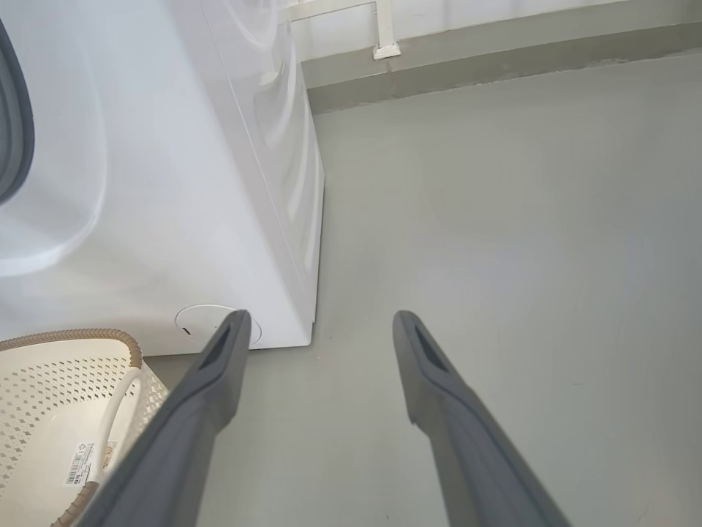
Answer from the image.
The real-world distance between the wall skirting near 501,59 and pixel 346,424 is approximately 927 millimeters.
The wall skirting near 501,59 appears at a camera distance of 918 millimeters.
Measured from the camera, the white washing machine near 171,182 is 270 millimeters away.
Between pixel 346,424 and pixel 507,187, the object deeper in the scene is pixel 507,187.
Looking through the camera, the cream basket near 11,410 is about 425 millimeters away.
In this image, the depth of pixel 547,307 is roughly 488 millimeters.
